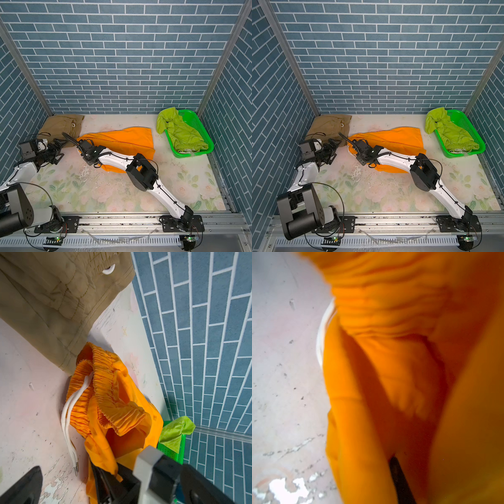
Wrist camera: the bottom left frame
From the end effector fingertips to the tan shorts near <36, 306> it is 17.2 cm.
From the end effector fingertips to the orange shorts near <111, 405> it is 9.3 cm.
